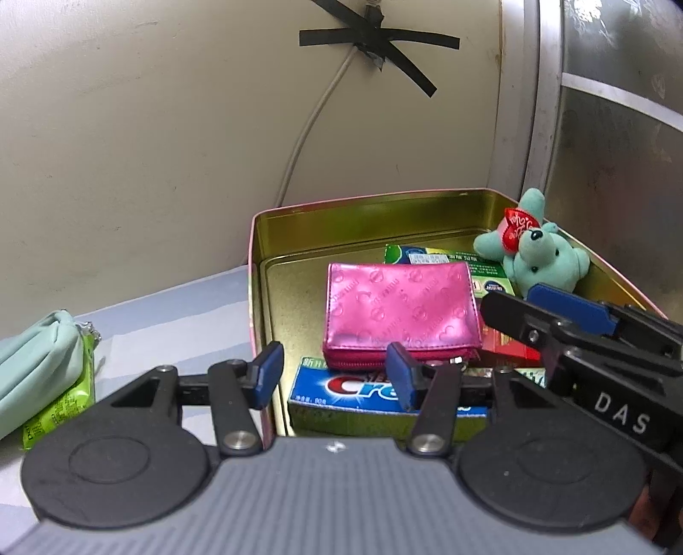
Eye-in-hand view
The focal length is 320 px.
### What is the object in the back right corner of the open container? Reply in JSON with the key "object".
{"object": "teddy bear soft toy"}

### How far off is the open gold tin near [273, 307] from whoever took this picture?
30 cm

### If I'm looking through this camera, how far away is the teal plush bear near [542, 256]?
24 cm

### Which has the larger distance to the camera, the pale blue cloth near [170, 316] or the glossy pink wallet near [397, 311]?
the pale blue cloth

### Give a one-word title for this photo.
Tin

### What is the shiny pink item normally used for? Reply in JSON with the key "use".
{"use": "holding money and cards"}

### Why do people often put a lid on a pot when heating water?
A lid keeps the heat in, so the water boils sooner.

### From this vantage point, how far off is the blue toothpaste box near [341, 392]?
18 cm

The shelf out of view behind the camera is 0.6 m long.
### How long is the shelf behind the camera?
The shelf is 0.6 m long.

